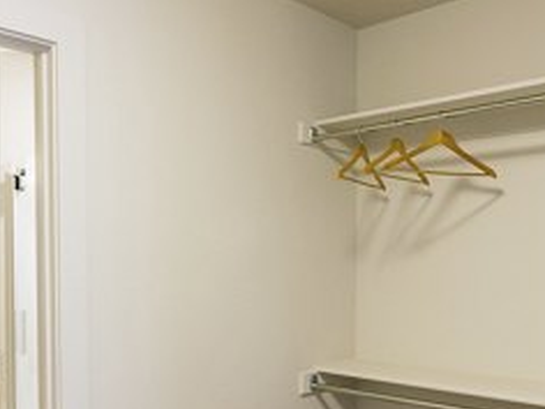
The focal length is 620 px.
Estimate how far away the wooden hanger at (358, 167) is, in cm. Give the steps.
Edge pixels: (337, 177), (382, 177)
Real size ≈ 18.7 cm
Apparent size = 382 - 337 = 45 px
Distance from the camera = focal length · real size / apparent size = 620 · 18.7 / 45 = 257.6 cm
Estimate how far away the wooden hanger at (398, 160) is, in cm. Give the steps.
Edge pixels: (375, 174), (427, 174)
Real size ≈ 19.6 cm
Apparent size = 427 - 375 = 52 px
Distance from the camera = focal length · real size / apparent size = 620 · 19.6 / 52 = 233.7 cm
